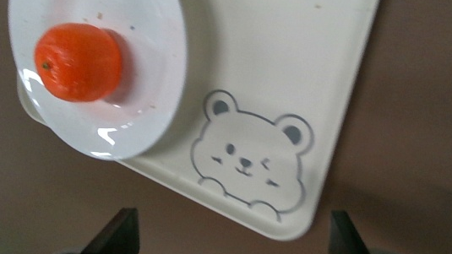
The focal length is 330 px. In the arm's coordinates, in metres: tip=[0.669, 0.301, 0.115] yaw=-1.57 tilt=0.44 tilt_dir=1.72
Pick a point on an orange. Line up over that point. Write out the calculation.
Orange: at (77, 57)
Going straight down, the gripper lands at: (302, 150)
Offset right in the image ≈ -0.186 m
Offset up in the image ≈ 0.076 m
Image right, in the arm's axes = (cos(yaw), sin(yaw)) = (cos(-1.57), sin(-1.57)) = (0.001, -1.000)
Image up, in the arm's axes = (-sin(yaw), cos(yaw)) = (1.000, 0.001)
Move = offset right × image right + offset up × image up = -0.186 × (0.001, -1.000) + 0.076 × (1.000, 0.001) = (0.076, 0.186) m
Target = tip + move = (0.669, 0.301) + (0.076, 0.186) = (0.745, 0.487) m
Length of the move = √(0.076² + 0.186²) = 0.201 m
Already lined up (within 0.02 m)? 0.201 ≥ 0.02, so no
